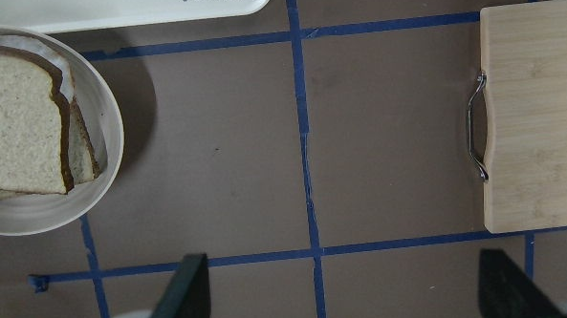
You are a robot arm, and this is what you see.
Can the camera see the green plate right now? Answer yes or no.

no

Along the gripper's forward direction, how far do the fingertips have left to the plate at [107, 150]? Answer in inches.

about 11.5 inches

